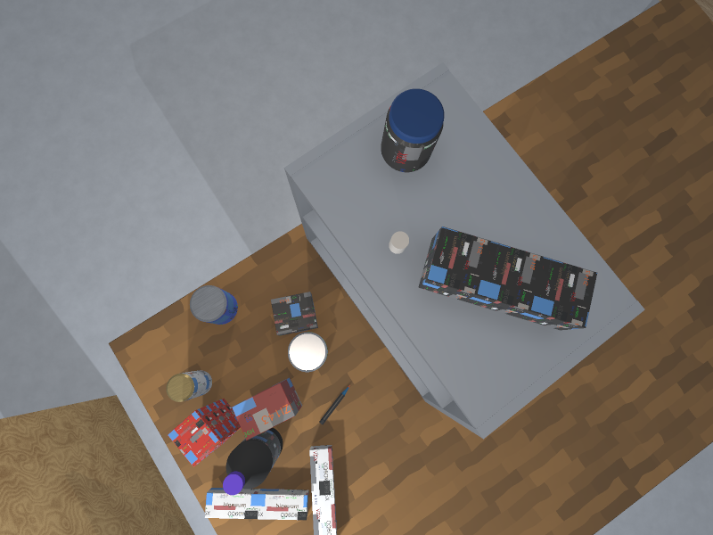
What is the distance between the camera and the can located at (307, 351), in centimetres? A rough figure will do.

101 centimetres

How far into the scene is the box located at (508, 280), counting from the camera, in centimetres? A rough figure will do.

57 centimetres

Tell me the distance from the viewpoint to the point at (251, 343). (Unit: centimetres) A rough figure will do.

104 centimetres

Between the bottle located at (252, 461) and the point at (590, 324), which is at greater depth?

the bottle located at (252, 461)

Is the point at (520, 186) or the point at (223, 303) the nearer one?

the point at (520, 186)

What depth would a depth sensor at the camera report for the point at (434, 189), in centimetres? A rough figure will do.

66 centimetres

